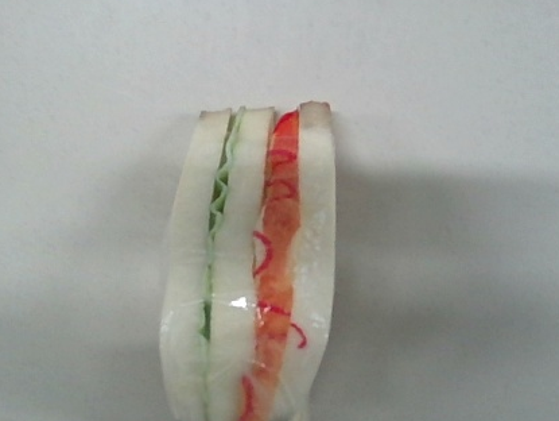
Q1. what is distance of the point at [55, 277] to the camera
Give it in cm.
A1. 21.7 centimeters

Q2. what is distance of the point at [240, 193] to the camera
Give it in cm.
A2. 15.9 centimeters

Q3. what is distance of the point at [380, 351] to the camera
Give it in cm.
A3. 22.5 centimeters

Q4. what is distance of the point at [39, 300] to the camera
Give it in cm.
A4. 22.0 centimeters

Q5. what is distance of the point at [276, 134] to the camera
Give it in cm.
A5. 17.6 centimeters

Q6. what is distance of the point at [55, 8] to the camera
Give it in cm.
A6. 19.4 centimeters

